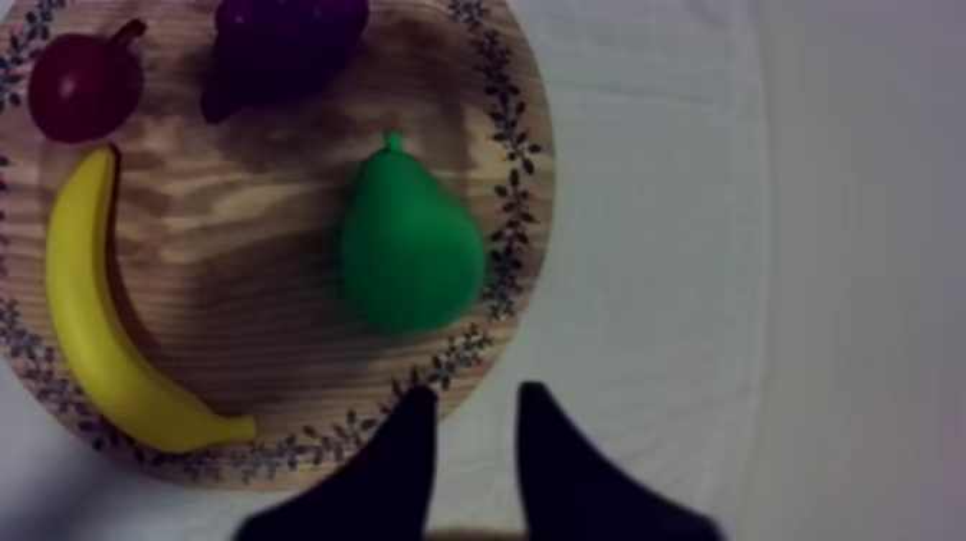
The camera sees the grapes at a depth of 0.194 m.
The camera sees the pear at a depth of 0.218 m.
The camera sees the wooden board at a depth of 0.280 m.
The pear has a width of 0.069 m.
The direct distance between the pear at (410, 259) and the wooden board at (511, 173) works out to 0.087 m.
